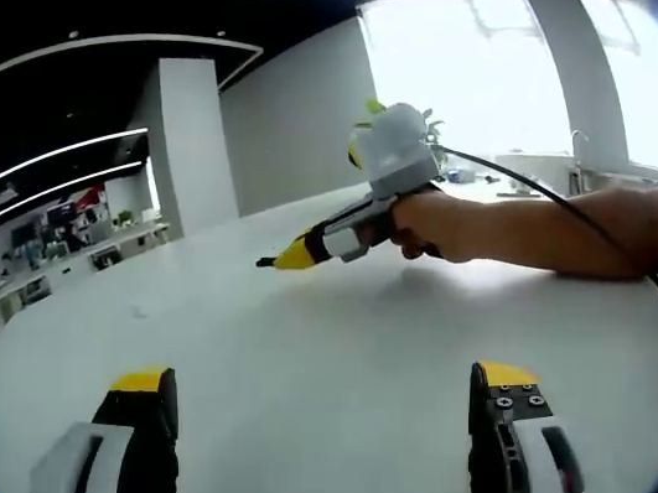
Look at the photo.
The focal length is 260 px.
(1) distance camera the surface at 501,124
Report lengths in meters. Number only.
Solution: 1.650
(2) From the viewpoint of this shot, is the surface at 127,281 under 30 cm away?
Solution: No.
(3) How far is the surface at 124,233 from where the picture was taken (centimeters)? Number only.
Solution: 215.0
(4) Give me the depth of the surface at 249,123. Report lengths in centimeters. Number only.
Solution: 289.2
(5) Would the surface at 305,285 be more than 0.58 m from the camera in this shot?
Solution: No.
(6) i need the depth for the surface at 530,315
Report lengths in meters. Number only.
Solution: 0.168
